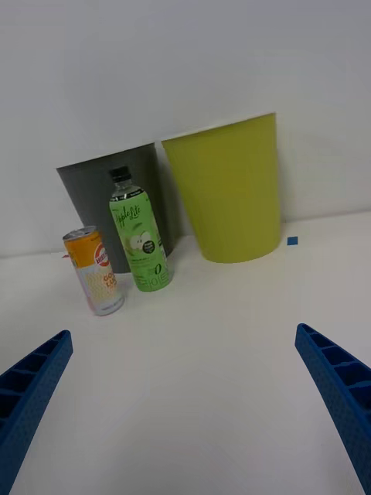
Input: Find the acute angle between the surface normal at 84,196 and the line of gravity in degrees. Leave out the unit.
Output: 81
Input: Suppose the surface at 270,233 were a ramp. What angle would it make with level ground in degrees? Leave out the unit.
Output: 88
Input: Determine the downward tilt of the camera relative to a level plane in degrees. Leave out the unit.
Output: 21
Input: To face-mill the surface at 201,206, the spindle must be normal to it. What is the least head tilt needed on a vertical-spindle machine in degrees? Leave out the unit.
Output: 83
